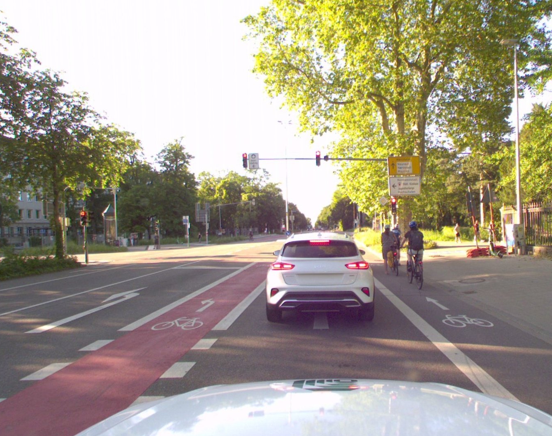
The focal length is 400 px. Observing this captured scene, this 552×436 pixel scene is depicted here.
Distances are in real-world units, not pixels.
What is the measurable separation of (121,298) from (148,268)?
8228mm

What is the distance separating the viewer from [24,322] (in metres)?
7.43

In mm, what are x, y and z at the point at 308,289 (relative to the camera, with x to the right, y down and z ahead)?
(529, 1094, 6106)

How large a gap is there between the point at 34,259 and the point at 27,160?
4.61 metres

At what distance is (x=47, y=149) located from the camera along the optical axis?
2141cm

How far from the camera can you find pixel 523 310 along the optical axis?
6.71 meters

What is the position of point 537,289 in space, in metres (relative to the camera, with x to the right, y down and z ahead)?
(5.79, 1.55, 8.18)

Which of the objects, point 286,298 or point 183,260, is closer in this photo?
point 286,298

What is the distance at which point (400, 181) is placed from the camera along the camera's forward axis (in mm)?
21669

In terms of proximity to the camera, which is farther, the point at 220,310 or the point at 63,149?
the point at 63,149

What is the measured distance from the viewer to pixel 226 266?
1745 centimetres

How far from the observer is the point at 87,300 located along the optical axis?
9.54 meters

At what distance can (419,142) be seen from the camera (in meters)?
23.9

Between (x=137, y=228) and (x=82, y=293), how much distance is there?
53217 millimetres

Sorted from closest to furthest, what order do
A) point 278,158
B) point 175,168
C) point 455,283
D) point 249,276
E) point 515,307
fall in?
point 515,307
point 455,283
point 249,276
point 278,158
point 175,168

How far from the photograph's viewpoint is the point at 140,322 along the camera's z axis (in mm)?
7028

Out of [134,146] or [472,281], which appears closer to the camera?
[472,281]

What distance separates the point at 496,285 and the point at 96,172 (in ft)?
68.7

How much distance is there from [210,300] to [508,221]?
14.3 m

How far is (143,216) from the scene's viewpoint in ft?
203

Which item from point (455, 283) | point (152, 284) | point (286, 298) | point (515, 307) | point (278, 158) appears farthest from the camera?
point (278, 158)

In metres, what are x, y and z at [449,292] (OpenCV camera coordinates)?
(4.20, 1.77, 9.14)

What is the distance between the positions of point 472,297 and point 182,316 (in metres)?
6.09
